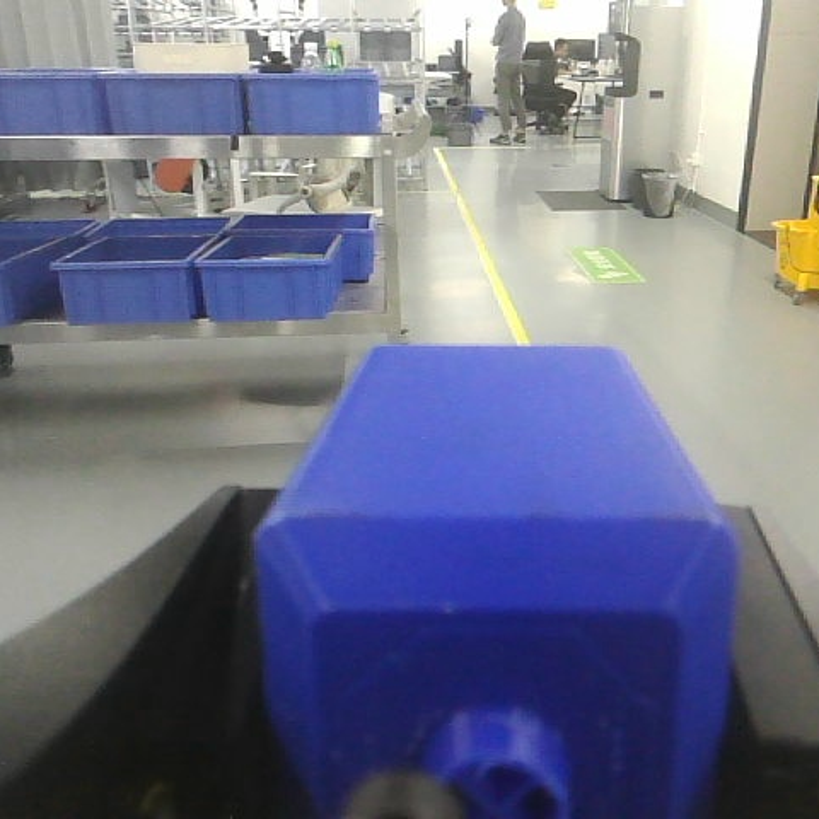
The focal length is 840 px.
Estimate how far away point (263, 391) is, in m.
2.669
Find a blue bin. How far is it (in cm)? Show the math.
Location: (495, 550)
Endpoints: (258, 581), (734, 585)
Span in the image = sqrt((734 - 258)**2 + (585 - 581)**2) = 476 px
Actual span ~ 4.3 cm
Distance = focal length * actual span / span in the image = 840 * 4.3 / 476 = 7.6 cm
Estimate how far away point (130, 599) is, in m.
0.084
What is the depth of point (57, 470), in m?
2.208
